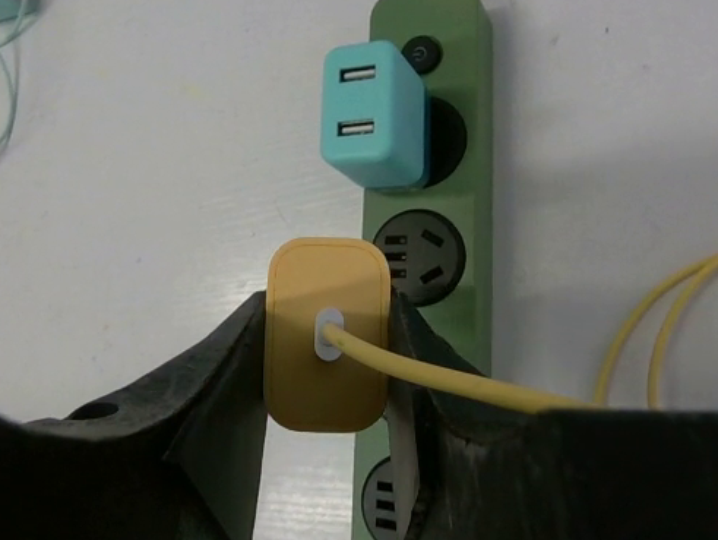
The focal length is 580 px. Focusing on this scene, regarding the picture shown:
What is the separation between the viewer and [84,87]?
0.338m

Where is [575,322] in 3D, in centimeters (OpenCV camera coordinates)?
(8.2, 2.0, 22.1)

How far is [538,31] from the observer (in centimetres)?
23.6

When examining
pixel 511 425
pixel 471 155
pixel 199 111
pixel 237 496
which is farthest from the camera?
pixel 199 111

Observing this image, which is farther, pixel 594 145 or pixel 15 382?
pixel 15 382

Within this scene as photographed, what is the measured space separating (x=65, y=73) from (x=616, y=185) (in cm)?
32.1

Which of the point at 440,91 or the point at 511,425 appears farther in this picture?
the point at 440,91

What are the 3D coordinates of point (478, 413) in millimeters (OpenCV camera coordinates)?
(15, 18, 75)

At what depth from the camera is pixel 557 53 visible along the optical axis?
0.232m

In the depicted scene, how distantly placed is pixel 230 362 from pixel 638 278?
168mm

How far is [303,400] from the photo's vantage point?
0.430 ft

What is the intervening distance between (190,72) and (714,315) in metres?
0.270

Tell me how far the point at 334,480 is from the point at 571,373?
11.0cm

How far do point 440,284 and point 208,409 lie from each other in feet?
0.441

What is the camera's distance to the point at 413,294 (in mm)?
214

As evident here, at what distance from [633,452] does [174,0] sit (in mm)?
348

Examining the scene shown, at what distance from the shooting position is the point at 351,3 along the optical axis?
27.1 cm

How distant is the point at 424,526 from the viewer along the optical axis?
0.080 m

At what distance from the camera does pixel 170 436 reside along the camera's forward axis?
0.073 meters

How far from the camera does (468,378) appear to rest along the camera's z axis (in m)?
0.087

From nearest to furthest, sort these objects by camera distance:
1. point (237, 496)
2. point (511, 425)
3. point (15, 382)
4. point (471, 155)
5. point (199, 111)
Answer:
point (511, 425), point (237, 496), point (471, 155), point (199, 111), point (15, 382)

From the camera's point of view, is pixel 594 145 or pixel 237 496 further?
pixel 594 145

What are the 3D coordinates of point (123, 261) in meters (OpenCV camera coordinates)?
(-0.129, -0.005, 0.312)
